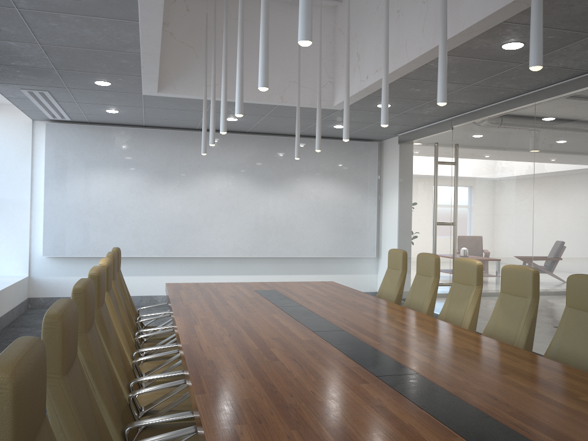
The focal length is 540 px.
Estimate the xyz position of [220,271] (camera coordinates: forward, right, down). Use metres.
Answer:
(11.07, -1.48, 1.03)

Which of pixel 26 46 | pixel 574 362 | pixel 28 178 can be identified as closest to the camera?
pixel 574 362

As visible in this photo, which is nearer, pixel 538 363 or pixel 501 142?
pixel 538 363

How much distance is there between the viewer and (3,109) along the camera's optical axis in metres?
9.97

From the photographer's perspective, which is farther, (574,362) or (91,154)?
(91,154)

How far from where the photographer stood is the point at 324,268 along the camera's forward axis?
1163 centimetres

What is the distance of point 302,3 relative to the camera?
8.63ft

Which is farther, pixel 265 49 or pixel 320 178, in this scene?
pixel 320 178

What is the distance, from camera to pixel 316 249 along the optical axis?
11372 millimetres

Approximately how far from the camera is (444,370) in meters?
3.22

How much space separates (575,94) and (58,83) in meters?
6.53

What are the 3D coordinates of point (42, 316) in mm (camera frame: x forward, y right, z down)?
(9379, -4311, 1649)

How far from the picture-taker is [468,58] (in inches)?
226

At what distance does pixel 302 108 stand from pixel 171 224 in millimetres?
3740

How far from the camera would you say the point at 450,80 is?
6630mm

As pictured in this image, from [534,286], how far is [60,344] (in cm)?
379

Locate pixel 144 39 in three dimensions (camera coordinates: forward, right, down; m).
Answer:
(5.30, -1.46, -1.77)

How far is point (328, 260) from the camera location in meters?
11.7

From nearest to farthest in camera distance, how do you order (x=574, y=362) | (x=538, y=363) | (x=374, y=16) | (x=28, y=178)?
(x=538, y=363), (x=574, y=362), (x=374, y=16), (x=28, y=178)

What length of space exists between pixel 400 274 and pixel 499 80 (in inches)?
105

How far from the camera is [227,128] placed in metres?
10.6

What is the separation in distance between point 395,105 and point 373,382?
19.5ft

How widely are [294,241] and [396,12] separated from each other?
5.89 metres
